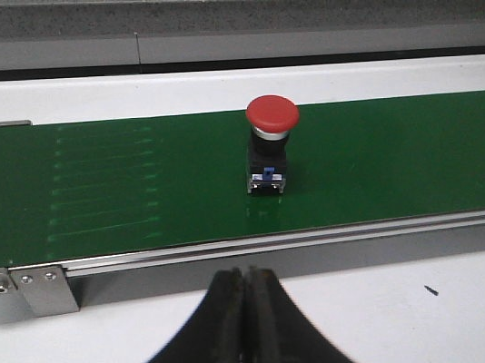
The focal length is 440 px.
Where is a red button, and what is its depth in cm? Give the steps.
Pixel: (273, 113)
Edges: (246, 114), (298, 114)
Size in the image = 298 - 246 = 52 px
True size ~ 3.6 cm
Distance from the camera = focal length * true size / size in the image = 440 * 3.6 / 52 = 30.5 cm
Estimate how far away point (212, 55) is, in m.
0.577
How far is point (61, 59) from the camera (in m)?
0.544
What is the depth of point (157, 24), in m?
0.524
